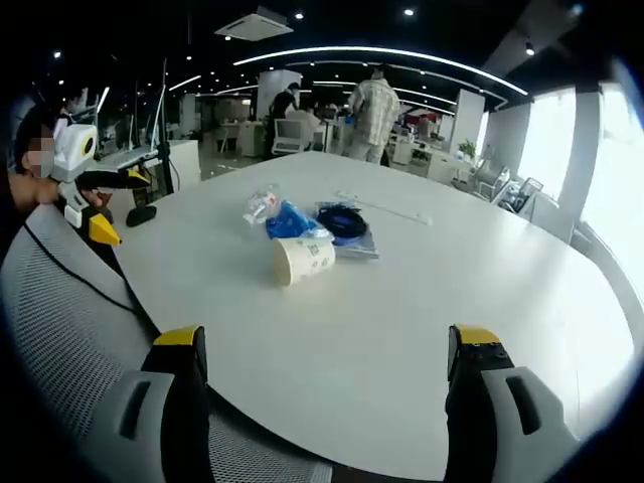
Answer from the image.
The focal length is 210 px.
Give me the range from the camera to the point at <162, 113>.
about 57.6 centimetres

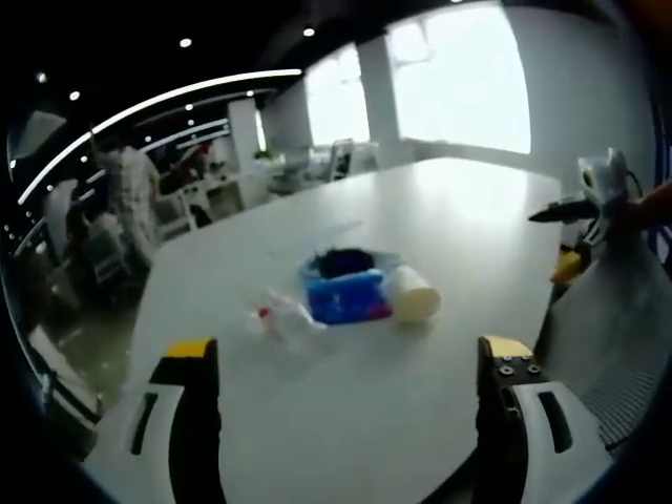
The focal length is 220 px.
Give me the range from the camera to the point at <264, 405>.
about 21.8 centimetres

